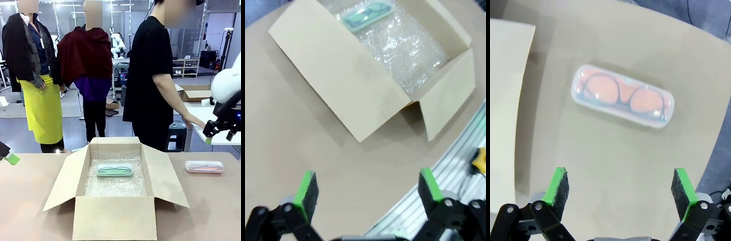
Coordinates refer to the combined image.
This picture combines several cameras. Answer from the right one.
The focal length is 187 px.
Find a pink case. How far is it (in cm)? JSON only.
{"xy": [622, 103], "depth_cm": 29.9}
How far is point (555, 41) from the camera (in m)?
0.275
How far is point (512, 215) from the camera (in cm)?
7.6
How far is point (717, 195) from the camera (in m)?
1.345
